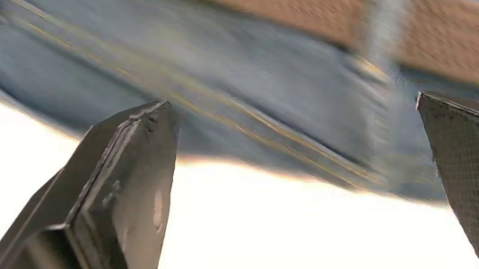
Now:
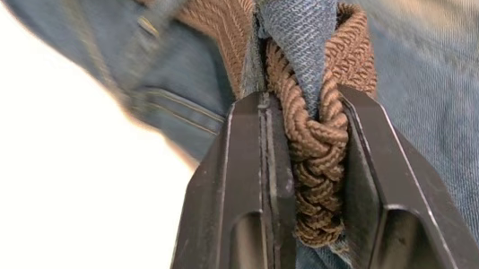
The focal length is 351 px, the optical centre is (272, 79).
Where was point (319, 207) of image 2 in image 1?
moved
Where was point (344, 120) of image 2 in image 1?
moved
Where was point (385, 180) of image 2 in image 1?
on the gripper
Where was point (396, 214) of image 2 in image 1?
on the gripper
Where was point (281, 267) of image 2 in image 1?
on the gripper
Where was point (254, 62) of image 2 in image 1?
moved
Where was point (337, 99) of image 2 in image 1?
moved
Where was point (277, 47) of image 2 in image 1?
moved
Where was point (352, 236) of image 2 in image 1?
on the gripper
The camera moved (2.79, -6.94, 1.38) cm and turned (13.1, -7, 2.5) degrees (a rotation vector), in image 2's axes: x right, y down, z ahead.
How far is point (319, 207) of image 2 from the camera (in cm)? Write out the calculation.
Match in image 1: it moved, so can't triangulate
Estimated depth ≈ 7.4 cm
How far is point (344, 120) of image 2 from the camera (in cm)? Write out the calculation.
Match in image 1: it moved, so can't triangulate
Estimated depth ≈ 7.0 cm
